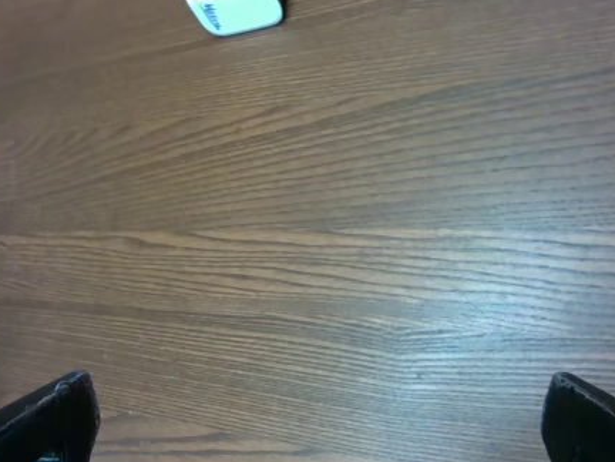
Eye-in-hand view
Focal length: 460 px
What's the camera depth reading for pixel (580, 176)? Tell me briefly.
It's roughly 12.3 inches from the lens.
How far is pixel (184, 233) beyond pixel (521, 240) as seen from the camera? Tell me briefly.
My estimate is 4.5 inches.
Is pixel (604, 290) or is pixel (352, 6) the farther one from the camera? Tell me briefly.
Pixel (352, 6) sits farther back.
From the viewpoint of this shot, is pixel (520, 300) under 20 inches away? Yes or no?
yes
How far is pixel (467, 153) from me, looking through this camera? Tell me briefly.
It's roughly 13.7 inches from the lens.
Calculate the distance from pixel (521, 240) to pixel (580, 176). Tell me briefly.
Roughly 2.3 inches.
